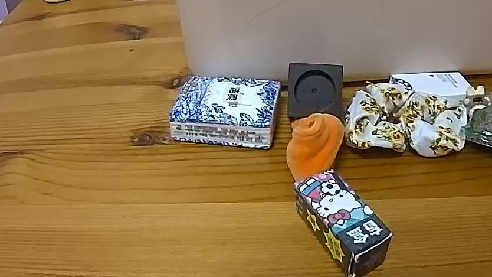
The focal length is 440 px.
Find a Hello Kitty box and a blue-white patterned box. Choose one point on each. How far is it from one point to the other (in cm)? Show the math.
Hello Kitty box: pixel (352, 233), depth ≈ 19.4 cm
Blue-white patterned box: pixel (215, 110), depth ≈ 25.4 cm
Offset in the image plane ≈ 9.7 cm
Depth offset = 25.4 - 19.4 = 6.0 cm
Total distance = √(offset in the image plane² + depth offset²) = √(9.7² + 6.0²) = 11.4 cm
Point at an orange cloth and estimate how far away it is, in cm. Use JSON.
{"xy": [313, 148], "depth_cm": 21.9}
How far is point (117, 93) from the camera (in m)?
0.30
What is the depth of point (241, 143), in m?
0.26
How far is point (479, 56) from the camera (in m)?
0.31
